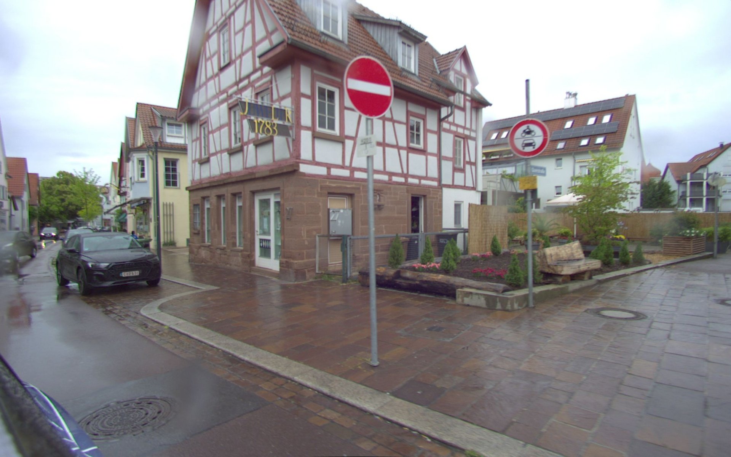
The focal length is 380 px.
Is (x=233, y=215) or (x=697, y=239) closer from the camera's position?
(x=233, y=215)

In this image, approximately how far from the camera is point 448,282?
6965 millimetres

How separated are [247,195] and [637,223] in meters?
25.6

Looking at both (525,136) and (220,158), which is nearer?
(525,136)

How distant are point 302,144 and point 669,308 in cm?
780

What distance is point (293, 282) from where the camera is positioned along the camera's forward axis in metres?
9.32

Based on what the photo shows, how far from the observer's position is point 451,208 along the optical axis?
16652 millimetres

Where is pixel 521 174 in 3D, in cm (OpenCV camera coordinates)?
(1739, -547, 4084)

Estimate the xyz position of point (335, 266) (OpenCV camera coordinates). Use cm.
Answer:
(-66, 104, 1047)

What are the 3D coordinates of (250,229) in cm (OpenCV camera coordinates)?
(-328, 8, 1136)

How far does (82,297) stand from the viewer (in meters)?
8.96

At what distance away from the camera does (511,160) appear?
4297cm

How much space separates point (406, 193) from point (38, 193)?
85.1 metres

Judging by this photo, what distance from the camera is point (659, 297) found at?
21.4 feet

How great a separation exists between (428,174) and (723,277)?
8.00 m

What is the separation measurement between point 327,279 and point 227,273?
186 inches

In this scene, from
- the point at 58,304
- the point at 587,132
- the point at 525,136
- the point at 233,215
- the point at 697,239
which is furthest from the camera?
the point at 697,239

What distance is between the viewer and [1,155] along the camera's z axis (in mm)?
44744

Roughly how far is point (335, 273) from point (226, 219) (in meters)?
5.31

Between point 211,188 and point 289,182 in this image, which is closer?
point 289,182

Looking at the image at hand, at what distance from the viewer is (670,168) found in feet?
238

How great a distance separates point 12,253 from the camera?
18.6 meters

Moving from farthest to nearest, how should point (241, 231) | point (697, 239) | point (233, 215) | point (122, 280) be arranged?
1. point (697, 239)
2. point (233, 215)
3. point (241, 231)
4. point (122, 280)
